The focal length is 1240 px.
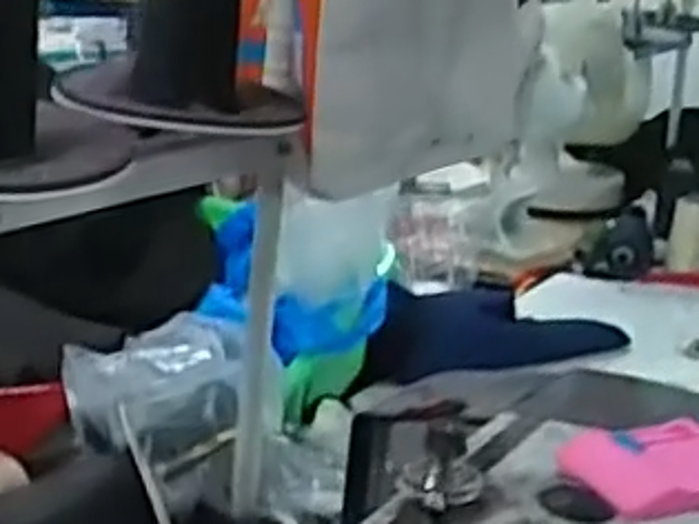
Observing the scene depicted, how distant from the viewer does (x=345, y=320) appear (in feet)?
3.145

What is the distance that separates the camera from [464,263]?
1.568 meters

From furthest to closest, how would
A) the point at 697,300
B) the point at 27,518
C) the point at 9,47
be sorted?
the point at 697,300 → the point at 27,518 → the point at 9,47

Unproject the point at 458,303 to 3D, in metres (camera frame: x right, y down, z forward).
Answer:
(0.108, 0.040, 1.237)

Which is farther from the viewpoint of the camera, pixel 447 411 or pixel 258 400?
pixel 258 400

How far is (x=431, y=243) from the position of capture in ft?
5.205

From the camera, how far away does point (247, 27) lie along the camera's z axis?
2.361 ft

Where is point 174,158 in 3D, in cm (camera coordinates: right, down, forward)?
(-9.2, -5.4, 64.8)

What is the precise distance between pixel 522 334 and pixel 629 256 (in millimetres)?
391

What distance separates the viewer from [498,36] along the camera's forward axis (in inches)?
25.20

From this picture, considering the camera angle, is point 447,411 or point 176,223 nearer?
point 447,411

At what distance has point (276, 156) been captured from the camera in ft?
2.302

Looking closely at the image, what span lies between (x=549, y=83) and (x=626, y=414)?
1.097 metres

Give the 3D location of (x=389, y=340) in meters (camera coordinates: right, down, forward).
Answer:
(0.040, 0.078, 1.247)

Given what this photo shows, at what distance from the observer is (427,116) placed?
25.82 inches

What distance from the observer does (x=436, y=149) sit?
680 mm

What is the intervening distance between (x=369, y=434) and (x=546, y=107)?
3.648 ft

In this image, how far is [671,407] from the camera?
515 mm

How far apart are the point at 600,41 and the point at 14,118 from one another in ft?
4.333

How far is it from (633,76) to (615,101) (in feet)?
0.223

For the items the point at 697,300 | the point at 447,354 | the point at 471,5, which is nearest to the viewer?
the point at 471,5

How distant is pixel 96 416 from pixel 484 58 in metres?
0.310

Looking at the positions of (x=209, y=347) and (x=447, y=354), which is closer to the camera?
(x=209, y=347)
